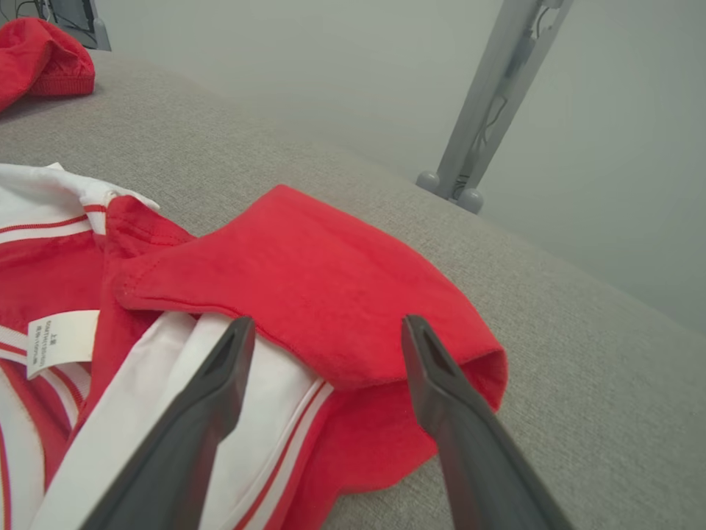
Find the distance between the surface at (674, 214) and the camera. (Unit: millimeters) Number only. 486
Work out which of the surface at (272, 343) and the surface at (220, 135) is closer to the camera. surface at (272, 343)
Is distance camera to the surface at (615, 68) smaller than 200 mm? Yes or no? No.
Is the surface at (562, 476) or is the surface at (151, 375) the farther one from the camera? surface at (562, 476)
